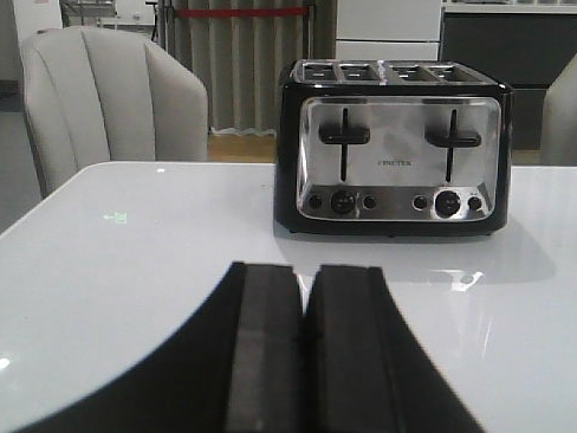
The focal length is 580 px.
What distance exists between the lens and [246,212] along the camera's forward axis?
2.431ft

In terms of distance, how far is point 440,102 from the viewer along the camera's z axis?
0.599 meters

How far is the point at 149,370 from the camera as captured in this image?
0.081 meters

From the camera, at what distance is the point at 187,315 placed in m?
0.511

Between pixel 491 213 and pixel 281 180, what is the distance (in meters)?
0.234

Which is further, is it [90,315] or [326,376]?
[90,315]

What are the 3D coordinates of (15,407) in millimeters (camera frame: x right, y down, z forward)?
(-181, 126, 406)

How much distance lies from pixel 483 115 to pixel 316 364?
1.864 ft

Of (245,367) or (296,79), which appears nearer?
(245,367)

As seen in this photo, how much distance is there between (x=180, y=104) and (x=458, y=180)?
113.0 cm

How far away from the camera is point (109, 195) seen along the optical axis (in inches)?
31.33

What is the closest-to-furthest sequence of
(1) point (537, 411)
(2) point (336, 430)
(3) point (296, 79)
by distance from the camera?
(2) point (336, 430)
(1) point (537, 411)
(3) point (296, 79)

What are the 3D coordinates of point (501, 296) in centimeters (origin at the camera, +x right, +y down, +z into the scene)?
(19.8, 7.4, 54.0)

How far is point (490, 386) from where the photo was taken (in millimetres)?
420

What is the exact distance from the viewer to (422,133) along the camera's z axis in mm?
612

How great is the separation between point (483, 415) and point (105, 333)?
29.4 centimetres

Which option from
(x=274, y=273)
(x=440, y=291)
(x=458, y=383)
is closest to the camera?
(x=274, y=273)

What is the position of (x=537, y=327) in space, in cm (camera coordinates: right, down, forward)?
(20.9, 9.3, 49.2)

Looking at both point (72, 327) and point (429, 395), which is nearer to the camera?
point (429, 395)

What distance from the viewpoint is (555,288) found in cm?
55.7

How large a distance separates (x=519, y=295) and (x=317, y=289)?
487 millimetres

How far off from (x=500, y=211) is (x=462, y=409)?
23.59 inches

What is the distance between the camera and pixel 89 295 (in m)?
0.543
